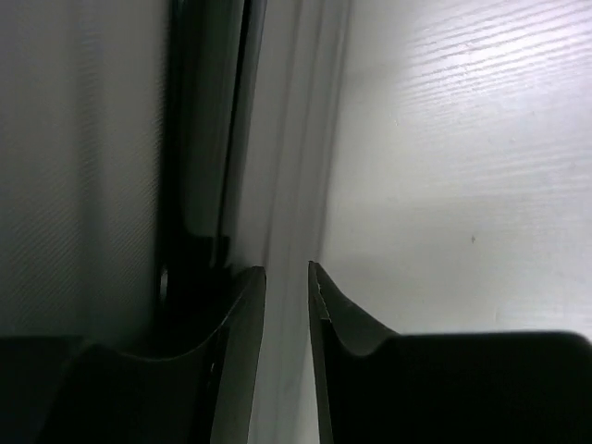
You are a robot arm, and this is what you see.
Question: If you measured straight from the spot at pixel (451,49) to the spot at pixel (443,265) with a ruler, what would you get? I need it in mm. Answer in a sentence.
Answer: The distance separating the spot at pixel (451,49) and the spot at pixel (443,265) is roughly 114 mm.

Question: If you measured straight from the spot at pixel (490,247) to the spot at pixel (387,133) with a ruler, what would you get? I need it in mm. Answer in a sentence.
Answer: The distance separating the spot at pixel (490,247) and the spot at pixel (387,133) is roughly 82 mm.

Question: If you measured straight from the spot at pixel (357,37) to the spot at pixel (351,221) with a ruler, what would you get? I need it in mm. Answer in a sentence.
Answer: The distance separating the spot at pixel (357,37) and the spot at pixel (351,221) is roughly 104 mm.

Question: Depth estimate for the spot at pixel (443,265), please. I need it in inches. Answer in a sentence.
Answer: Looking through the camera, the spot at pixel (443,265) is about 7.8 in away.

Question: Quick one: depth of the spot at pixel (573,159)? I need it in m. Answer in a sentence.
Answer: The spot at pixel (573,159) sits 0.167 m from the camera.

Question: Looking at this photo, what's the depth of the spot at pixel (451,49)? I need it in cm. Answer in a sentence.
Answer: From the lens, the spot at pixel (451,49) is about 18.4 cm away.

